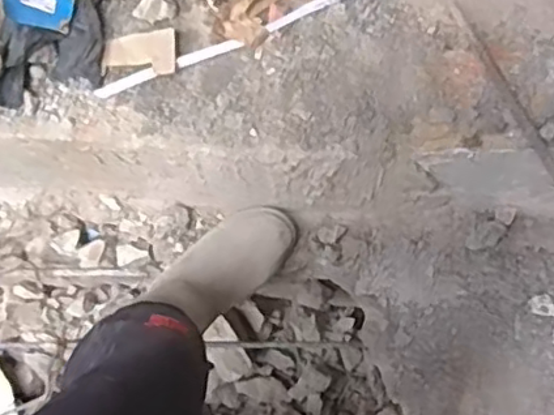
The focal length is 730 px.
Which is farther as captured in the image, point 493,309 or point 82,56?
point 493,309

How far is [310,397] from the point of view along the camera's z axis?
4.577 feet

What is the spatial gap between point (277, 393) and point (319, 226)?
41.0 centimetres

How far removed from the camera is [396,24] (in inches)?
39.57

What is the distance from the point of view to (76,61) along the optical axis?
980 millimetres

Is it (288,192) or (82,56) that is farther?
(288,192)

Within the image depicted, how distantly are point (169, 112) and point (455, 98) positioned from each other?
1.211 feet

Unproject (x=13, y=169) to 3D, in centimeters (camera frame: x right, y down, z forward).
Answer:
(-41.0, -6.0, 117.2)

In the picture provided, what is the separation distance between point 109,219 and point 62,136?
281mm

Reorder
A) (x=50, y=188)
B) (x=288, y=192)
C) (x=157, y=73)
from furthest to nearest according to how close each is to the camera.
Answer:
(x=50, y=188) > (x=288, y=192) > (x=157, y=73)

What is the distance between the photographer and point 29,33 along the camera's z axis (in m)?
0.965

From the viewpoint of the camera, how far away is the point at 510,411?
3.558ft

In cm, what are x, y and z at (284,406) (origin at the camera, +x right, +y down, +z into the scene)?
(1.4, 37.9, 139.7)

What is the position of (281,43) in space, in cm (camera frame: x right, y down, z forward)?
(0.6, -21.8, 97.9)

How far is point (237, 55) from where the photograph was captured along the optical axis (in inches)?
38.59

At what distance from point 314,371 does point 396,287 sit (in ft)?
1.125

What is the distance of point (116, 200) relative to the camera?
3.940ft

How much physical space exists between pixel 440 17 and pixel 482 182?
0.237m

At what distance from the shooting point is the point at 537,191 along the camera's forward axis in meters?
1.051

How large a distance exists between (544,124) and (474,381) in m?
0.436

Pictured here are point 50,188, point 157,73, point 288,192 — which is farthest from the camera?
point 50,188

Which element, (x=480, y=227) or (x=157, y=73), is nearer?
(x=157, y=73)

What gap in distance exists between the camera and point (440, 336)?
1124 mm
